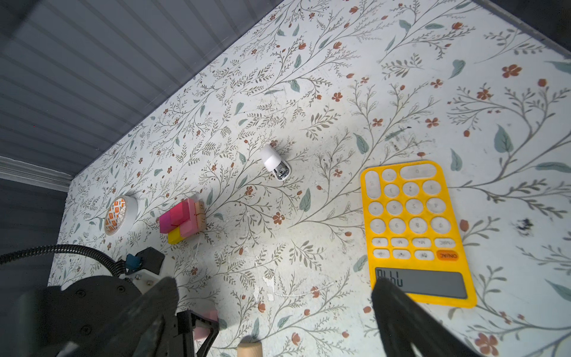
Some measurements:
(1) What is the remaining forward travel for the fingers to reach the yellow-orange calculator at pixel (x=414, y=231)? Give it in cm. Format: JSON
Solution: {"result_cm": 10.2}
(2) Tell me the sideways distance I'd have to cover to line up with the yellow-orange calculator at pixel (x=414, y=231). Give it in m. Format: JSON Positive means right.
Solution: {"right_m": 0.151}
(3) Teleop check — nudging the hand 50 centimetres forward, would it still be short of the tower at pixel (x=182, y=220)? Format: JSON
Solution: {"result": false}
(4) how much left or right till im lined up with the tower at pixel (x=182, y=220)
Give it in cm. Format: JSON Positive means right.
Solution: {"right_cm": -16.1}
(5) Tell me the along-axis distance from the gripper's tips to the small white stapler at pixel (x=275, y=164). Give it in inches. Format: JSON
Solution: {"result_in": 8.2}
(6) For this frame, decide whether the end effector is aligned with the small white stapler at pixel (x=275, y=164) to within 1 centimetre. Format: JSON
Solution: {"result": false}
